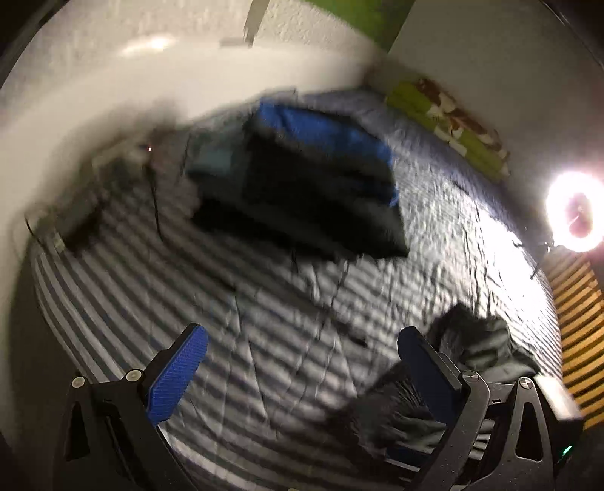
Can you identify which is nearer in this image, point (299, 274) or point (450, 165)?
point (299, 274)

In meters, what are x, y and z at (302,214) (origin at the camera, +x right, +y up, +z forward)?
(0.001, 0.045, 0.260)

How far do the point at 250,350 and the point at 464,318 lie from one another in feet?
1.07

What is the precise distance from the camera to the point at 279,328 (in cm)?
26.9

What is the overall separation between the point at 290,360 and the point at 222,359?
0.257ft

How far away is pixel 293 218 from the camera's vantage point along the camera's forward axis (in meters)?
0.26

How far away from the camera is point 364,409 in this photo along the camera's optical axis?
22.3 centimetres

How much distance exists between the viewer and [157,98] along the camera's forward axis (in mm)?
338

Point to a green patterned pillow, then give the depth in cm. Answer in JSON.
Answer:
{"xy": [451, 124], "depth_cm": 102.1}

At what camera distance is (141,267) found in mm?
263

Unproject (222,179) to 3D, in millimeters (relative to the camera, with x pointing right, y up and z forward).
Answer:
(-89, 85, 245)

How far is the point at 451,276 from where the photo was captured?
396 millimetres

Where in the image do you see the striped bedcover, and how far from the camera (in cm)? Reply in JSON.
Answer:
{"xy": [227, 310], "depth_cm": 26.6}

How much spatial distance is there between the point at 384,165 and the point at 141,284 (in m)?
0.37

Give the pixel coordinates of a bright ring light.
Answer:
(576, 211)

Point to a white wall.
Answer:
(94, 87)

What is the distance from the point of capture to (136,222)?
0.29m

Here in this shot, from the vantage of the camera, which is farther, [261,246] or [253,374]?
[261,246]

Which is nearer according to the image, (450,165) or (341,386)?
(341,386)

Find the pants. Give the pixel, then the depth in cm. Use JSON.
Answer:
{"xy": [476, 348], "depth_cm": 27.4}

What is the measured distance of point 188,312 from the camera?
0.823 feet

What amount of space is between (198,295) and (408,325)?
29.8cm
